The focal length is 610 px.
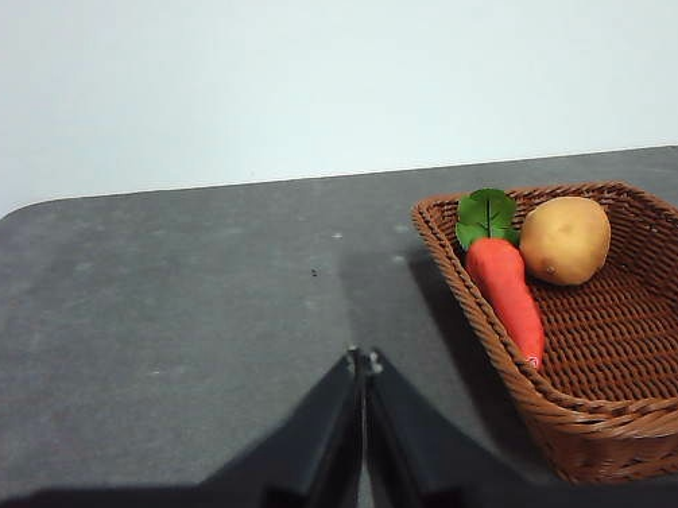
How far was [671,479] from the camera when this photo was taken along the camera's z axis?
29.7cm

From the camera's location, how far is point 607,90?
0.789 metres

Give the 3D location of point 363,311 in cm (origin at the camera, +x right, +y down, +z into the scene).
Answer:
(1.9, 4.5, 47.1)

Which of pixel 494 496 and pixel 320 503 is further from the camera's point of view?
pixel 320 503

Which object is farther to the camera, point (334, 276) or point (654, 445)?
point (334, 276)

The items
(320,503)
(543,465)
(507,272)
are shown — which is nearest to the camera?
(320,503)

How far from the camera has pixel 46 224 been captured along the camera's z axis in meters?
0.693

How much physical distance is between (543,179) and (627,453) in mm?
501

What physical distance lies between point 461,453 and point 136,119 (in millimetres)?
726

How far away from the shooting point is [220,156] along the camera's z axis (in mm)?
768

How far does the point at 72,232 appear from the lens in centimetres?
66.5

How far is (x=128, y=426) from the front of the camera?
36.6 centimetres

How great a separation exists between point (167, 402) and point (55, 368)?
0.098 metres

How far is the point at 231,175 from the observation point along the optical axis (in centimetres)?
78.0

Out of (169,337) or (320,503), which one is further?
(169,337)

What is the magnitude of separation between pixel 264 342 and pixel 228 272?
12.8 centimetres

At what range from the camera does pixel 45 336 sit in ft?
1.530

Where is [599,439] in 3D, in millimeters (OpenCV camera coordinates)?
(107, 77, 250)

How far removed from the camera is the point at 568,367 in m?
0.369

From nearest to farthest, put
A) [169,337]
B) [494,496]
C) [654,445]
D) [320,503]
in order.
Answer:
[494,496] < [320,503] < [654,445] < [169,337]

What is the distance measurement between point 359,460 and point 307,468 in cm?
4.5

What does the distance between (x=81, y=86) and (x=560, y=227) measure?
0.561 meters

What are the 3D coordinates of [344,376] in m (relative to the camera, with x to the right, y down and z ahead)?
(0.001, 0.023, 0.114)
